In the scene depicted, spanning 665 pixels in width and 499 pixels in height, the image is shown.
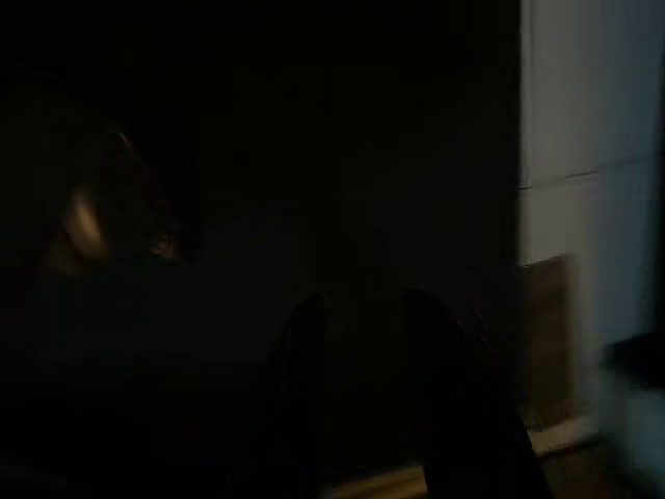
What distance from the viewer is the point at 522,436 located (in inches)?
2.57
